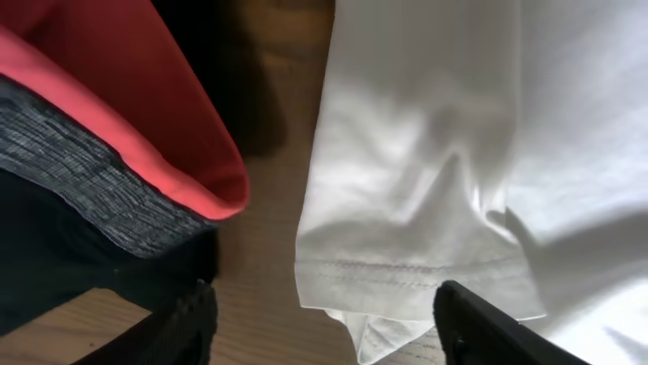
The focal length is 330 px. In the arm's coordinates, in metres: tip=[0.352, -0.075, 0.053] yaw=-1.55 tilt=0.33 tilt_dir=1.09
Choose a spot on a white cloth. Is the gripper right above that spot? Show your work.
White cloth: pixel (406, 226)
Going straight down, the gripper lands at: (363, 219)
Error right in the picture: about 0.019 m
Error up in the picture: about 0.000 m
Picture right, in the arm's axes = (cos(yaw), sin(yaw)) = (cos(-1.55), sin(-1.55)) = (0.021, -1.000)
Picture up, in the arm's axes = (-sin(yaw), cos(yaw)) = (1.000, 0.021)
Move = error right * picture right + error up * picture up = 0.019 * (0.021, -1.000) + 0.000 * (1.000, 0.021) = (0.000, -0.019) m
New position = tip + move = (0.352, -0.075) + (0.000, -0.019) = (0.352, -0.094) m
Length of the move = sqrt(0.000^2 + (-0.019)^2) = 0.019 m
Lined up (within 0.02 m)? 0.019 < 0.02, so yes
